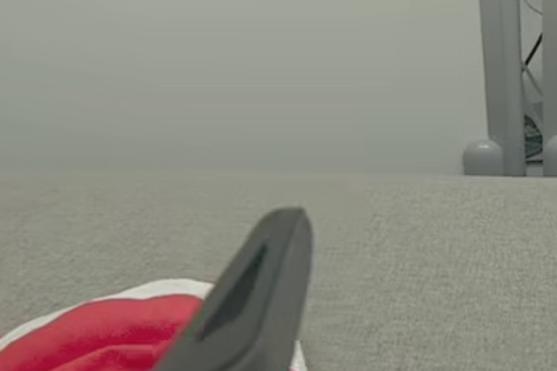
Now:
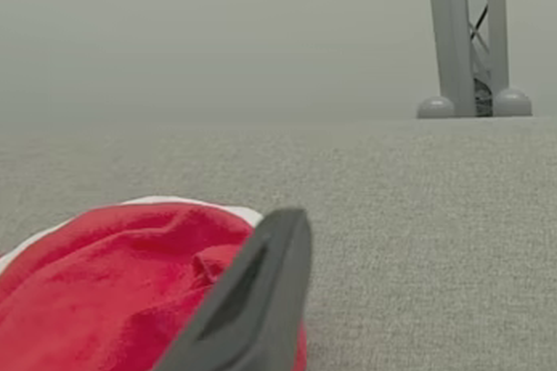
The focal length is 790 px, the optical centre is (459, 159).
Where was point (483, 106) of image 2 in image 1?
[532, 148]
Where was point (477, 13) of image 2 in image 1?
[529, 47]
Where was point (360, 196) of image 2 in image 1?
[399, 275]
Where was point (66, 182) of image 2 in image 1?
[78, 238]
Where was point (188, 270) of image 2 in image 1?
out of view
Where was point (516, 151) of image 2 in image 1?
out of view
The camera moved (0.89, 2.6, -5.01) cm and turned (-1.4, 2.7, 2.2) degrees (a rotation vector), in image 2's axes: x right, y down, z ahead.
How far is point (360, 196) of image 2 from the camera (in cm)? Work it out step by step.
Same point in image 1: (399, 275)
Lens distortion: small
Without the rotation = (399, 275) rotated by (1.4, -2.7, -2.2) degrees = (366, 259)
Shift in y = 259 - 196 = 63 px
Pixels from centre = 259 - 159 = 100 px
Depth = (focal length * move down - pixels from centre * move ahead) / shift = (790 * 2.6 - 100 * (-5.01)) / 63 = (2054 - (-501)) / 63 = 2555 / 63 = 40.6 cm
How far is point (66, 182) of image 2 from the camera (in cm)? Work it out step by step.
Same point in image 1: (78, 238)
Lens distortion: small
Without the rotation = (78, 238) rotated by (1.4, -2.7, -2.2) degrees = (35, 236)
Shift in y = 236 - 182 = 54 px
Pixels from centre = 236 - 159 = 77 px
Depth = (focal length * move down - pixels from centre * move ahead) / shift = (790 * 2.6 - 77 * (-5.01)) / 54 = (2054 - (-385.77)) / 54 = 2439.77 / 54 = 45.2 cm
